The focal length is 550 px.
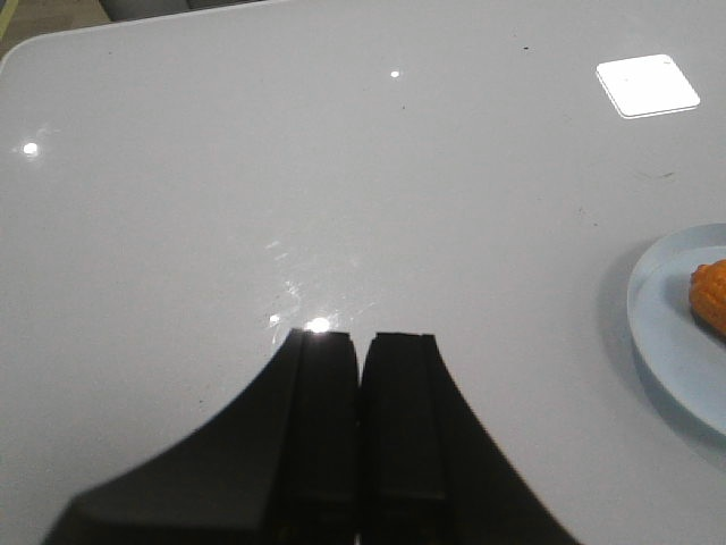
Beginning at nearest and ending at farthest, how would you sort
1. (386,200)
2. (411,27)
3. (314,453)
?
1. (314,453)
2. (386,200)
3. (411,27)

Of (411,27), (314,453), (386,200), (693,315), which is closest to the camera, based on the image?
(314,453)

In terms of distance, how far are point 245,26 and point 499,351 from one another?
0.52 metres

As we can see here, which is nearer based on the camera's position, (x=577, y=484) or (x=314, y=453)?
(x=314, y=453)

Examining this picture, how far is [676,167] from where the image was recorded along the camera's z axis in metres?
0.51

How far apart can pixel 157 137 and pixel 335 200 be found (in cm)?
21.7

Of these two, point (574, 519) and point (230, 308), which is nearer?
point (574, 519)

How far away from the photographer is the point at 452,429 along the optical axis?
8.5cm

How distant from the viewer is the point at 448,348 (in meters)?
0.42

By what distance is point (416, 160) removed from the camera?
544 mm

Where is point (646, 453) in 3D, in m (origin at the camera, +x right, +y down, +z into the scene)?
(0.186, 0.136, 0.370)

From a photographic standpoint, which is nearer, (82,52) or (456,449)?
(456,449)

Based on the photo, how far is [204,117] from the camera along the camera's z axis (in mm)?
607

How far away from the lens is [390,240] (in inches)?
19.27

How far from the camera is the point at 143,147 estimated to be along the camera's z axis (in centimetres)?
58.7

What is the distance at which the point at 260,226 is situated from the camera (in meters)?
0.51

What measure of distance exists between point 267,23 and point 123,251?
360 millimetres

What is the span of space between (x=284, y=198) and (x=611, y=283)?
0.30 meters

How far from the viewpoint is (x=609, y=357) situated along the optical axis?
0.41 metres

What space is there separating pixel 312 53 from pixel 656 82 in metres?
0.38

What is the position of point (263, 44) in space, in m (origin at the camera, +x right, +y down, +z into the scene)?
(-0.122, -0.245, 0.678)

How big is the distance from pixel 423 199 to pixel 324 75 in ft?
0.71

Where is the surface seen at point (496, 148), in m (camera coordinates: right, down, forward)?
(0.129, -0.097, 0.545)
